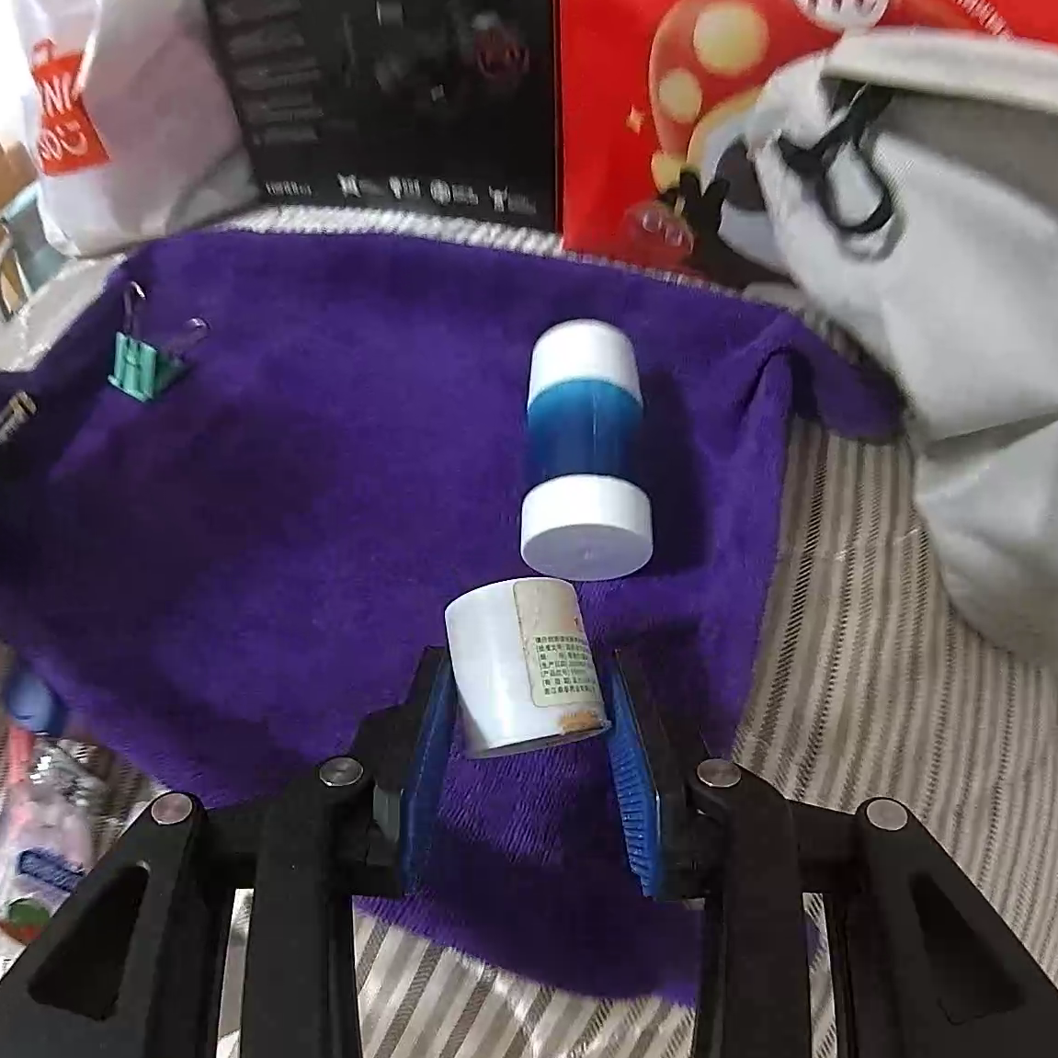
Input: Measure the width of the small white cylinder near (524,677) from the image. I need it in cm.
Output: ~2.7 centimetres
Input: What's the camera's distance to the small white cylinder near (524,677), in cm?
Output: ~10.2 centimetres
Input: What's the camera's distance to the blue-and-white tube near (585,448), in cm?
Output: ~15.0 centimetres
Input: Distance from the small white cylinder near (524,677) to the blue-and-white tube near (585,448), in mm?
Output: ~70 millimetres
